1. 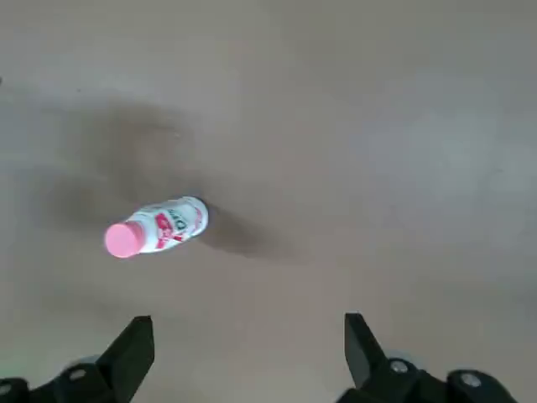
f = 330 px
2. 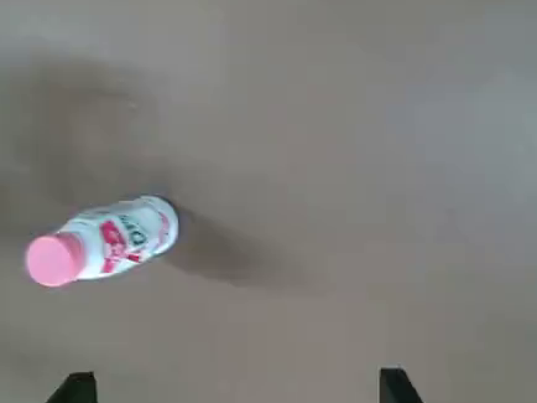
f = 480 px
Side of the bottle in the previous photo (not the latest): left.
